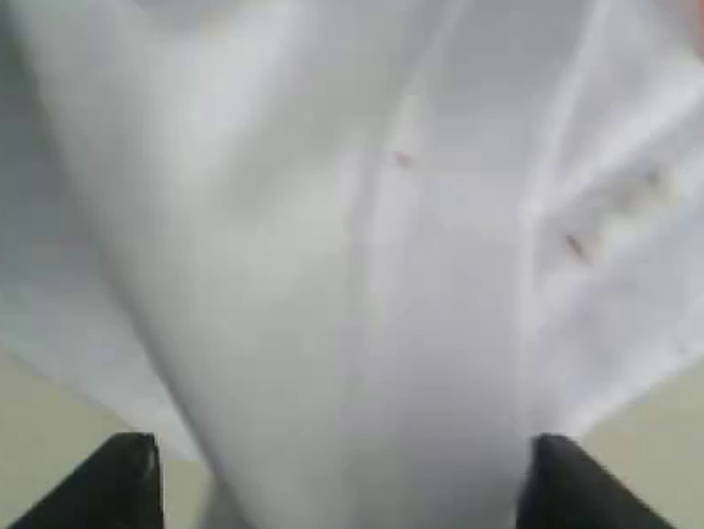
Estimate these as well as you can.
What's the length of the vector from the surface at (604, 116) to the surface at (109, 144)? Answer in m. approximately 0.106 m
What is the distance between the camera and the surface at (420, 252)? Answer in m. approximately 0.190 m
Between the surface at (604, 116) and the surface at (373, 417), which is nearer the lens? the surface at (604, 116)
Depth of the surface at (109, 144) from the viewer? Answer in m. approximately 0.192 m
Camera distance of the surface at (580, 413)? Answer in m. approximately 0.193 m
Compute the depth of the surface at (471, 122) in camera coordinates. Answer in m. approximately 0.178 m
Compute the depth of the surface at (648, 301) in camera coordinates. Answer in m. approximately 0.181 m
